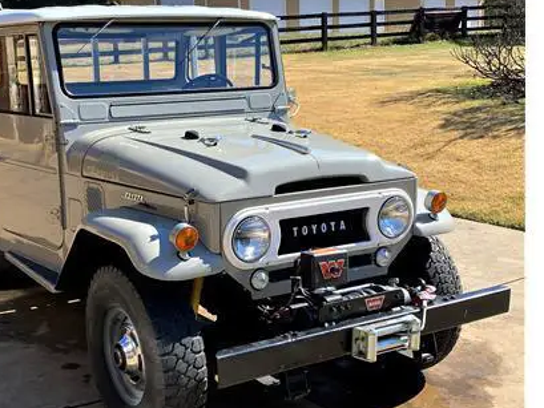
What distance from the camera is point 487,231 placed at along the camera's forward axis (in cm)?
781

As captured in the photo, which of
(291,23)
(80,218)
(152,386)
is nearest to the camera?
(152,386)

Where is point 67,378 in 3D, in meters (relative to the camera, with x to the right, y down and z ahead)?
(-1.11, 0.95, 4.52)

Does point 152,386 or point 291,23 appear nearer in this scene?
point 152,386

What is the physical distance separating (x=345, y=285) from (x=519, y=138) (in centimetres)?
737

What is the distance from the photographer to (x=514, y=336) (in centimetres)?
523

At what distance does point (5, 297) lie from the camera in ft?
19.3

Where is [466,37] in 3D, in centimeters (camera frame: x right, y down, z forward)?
(545, -468, 2396)

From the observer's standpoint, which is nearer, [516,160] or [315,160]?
[315,160]

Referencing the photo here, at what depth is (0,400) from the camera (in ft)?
13.8

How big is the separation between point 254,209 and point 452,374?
174 cm

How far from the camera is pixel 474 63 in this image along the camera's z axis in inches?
578

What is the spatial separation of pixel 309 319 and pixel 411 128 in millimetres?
8487

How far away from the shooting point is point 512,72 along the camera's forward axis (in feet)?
43.5

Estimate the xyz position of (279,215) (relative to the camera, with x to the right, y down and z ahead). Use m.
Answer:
(0.03, 0.05, 3.69)

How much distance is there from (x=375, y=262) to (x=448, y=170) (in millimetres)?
6145

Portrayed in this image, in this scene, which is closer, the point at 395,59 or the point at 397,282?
the point at 397,282

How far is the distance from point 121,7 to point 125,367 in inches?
82.5

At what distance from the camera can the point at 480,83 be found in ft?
47.6

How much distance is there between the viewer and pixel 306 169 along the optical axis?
3813 mm

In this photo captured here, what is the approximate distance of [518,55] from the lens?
1353cm

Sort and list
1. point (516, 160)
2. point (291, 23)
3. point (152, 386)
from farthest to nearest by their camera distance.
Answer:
1. point (291, 23)
2. point (516, 160)
3. point (152, 386)

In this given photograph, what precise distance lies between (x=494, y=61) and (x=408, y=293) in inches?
423
